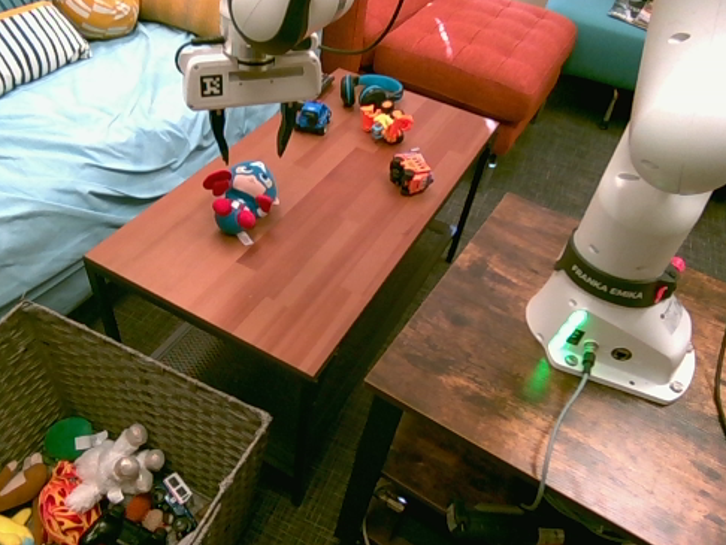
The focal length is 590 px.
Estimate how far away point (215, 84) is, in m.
0.812
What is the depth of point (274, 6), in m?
0.619
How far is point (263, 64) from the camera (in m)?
0.802
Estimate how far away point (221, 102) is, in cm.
83.3
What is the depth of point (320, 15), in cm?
66.8
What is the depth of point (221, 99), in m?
0.830
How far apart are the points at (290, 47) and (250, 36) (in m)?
0.046
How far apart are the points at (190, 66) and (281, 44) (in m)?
0.191
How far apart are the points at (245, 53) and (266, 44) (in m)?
0.137
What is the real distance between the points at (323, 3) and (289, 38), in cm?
6.4
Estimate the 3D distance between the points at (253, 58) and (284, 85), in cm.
7.7
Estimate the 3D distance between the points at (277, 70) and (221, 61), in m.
0.081
